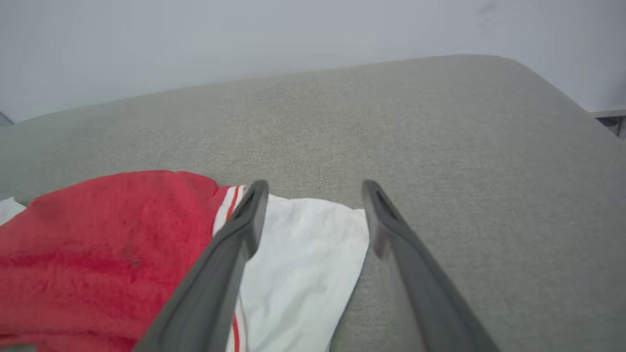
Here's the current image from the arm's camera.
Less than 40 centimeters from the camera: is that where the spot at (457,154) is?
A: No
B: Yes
B
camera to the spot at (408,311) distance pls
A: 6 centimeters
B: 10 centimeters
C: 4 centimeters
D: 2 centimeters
A
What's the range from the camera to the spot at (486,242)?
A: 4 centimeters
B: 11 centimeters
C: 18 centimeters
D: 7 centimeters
C
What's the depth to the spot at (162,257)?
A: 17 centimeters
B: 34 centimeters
A
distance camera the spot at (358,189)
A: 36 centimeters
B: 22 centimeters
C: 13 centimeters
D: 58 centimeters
B
